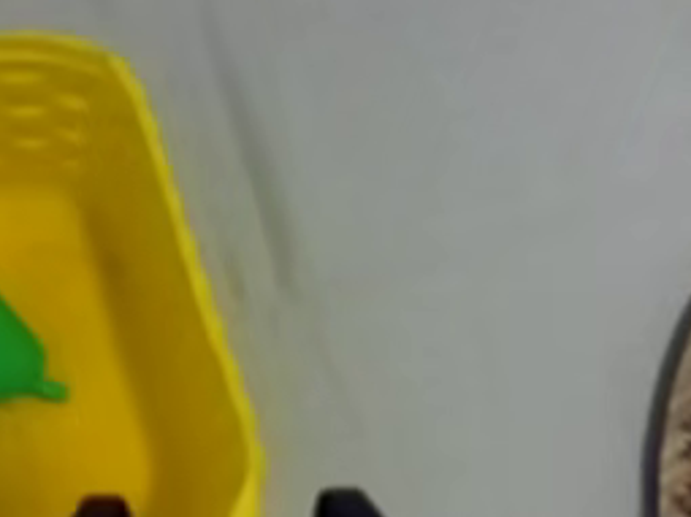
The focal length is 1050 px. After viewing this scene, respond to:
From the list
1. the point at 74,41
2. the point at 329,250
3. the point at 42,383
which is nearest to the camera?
the point at 74,41

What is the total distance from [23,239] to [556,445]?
258 mm

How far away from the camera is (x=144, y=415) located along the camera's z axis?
44.4 centimetres

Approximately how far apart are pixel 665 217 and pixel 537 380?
0.340 ft

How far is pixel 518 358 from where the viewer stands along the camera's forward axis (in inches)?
18.27

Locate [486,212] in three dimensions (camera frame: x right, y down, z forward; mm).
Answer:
(66, -22, 486)

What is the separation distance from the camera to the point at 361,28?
516 mm

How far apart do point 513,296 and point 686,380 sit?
0.088 metres

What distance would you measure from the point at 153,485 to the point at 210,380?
0.337 feet

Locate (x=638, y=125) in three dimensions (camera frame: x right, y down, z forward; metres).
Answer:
(0.145, -0.066, 0.503)

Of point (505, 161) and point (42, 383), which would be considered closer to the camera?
point (42, 383)

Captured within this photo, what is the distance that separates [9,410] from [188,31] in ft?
0.681

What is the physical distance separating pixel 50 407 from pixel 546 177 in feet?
0.828

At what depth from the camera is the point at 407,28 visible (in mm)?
516

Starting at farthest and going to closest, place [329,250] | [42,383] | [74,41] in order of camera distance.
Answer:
[329,250] → [42,383] → [74,41]

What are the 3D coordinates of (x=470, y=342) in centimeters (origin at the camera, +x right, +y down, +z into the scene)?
(5.6, 3.7, 46.6)

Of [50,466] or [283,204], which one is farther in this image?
[283,204]

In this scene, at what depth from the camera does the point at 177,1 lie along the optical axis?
520mm

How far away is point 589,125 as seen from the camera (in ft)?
1.648

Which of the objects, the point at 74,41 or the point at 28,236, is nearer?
the point at 74,41

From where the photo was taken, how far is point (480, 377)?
46.1cm

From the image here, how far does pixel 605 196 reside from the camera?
0.491 meters

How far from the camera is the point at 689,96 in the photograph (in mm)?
509
